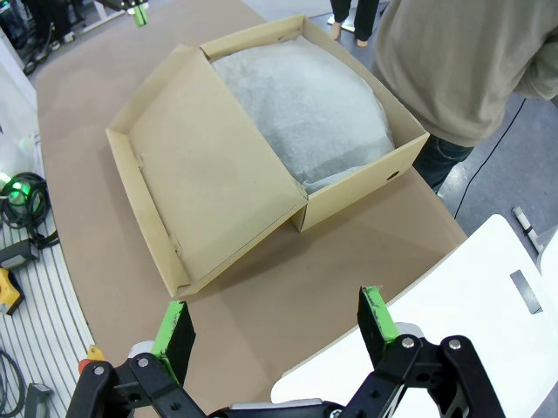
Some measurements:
Roughly how far is pixel (231, 374) from pixel (493, 358) in the actual scene?
1) 19.1 cm
2) 33.5 cm
-> 2) 33.5 cm
Is pixel (153, 25) in excess of 150 cm from the lens?
1) Yes
2) No
-> 2) No
Let me know the depth of pixel (493, 358).
1) 6.7 cm
2) 29.4 cm
3) 14.0 cm
-> 2) 29.4 cm
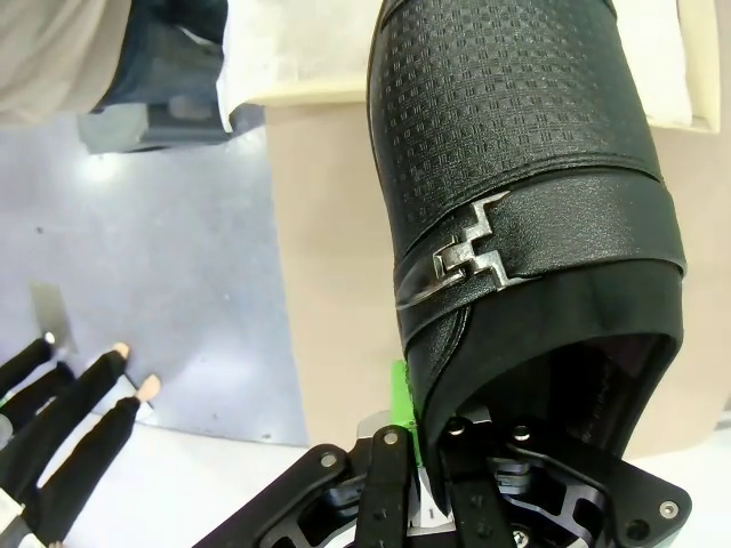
Roughly how far is pixel (281, 204) from pixel (94, 507) in the actual scene?
1) 156.5 cm
2) 43.9 cm
3) 295.5 cm
4) 82.9 cm
-> 3) 295.5 cm
Is pixel (281, 204) in excess of 20 cm from the lens?
1) No
2) Yes
-> 2) Yes
Let me know the depth of pixel (321, 436).
1) 502.9 cm
2) 106.6 cm
3) 231.5 cm
4) 49.1 cm
-> 4) 49.1 cm
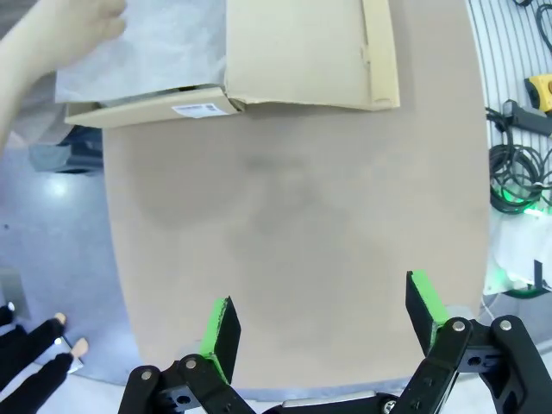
Roughly how far is pixel (128, 220) from the box at (293, 51) in the actual scene?
1) 34.1 cm
2) 16.2 cm
-> 1) 34.1 cm
Is pixel (128, 220) in excess of 28 cm from the lens?
1) Yes
2) No
-> 1) Yes
Let me know the depth of pixel (379, 209).
1) 42.6 cm
2) 13.8 cm
3) 24.3 cm
4) 7.9 cm
-> 1) 42.6 cm
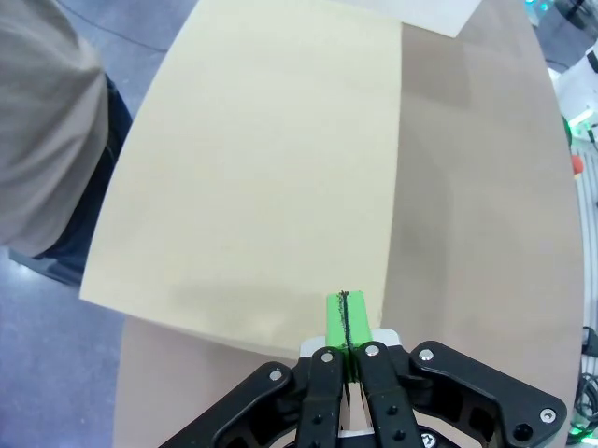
Roughly how far is the lid at (262, 167) from pixel (277, 86) in the actual scene?
1) 7.4 cm
2) 14.7 cm
3) 3.7 cm
4) 1.9 cm
-> 1) 7.4 cm
Is the lid at (262, 167) in excess of 10 cm from the lens?
1) No
2) Yes
-> 2) Yes
Let me know the depth of pixel (386, 217).
1) 23.8 cm
2) 34.0 cm
-> 1) 23.8 cm
